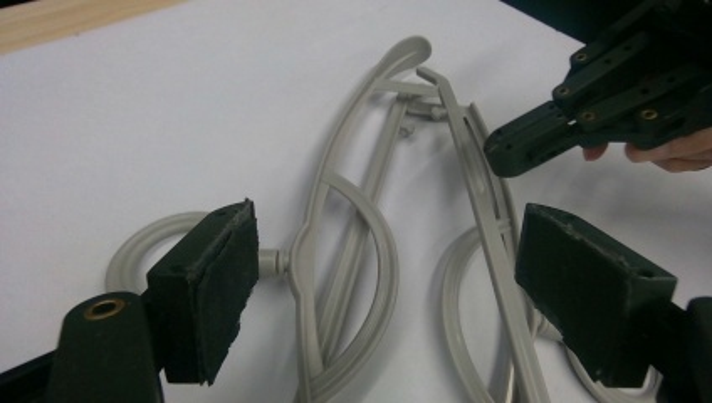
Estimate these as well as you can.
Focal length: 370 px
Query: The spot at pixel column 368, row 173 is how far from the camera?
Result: ~0.245 metres
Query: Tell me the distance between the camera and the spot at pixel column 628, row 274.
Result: ~0.066 metres
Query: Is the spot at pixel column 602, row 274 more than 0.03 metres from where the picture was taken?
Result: Yep
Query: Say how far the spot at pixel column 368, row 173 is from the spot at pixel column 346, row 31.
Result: ~0.176 metres
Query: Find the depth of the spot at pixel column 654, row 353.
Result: ~0.067 metres
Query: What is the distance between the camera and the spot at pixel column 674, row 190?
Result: ~0.288 metres
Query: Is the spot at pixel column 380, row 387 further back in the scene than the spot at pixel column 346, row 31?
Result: Nope
